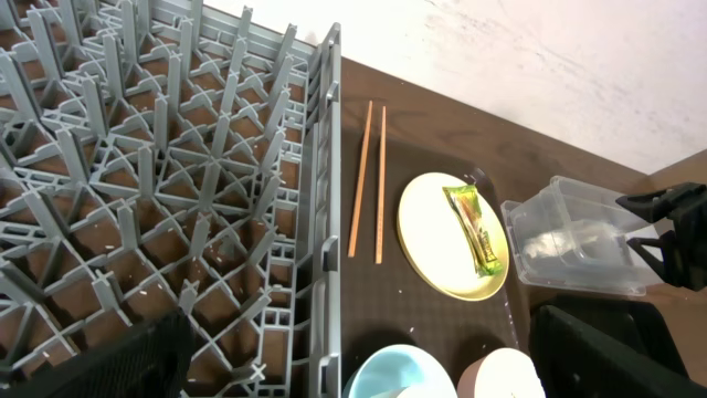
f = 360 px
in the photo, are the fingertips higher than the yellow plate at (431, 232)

No.

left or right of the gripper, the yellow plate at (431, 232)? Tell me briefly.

Right, no doubt.

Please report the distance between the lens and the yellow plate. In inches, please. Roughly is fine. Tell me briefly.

Its depth is about 19 inches.

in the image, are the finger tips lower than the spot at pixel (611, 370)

No.

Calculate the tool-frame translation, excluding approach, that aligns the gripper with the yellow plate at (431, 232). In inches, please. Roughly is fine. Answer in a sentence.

The gripper should go 4 inches to the right and 7 inches down.

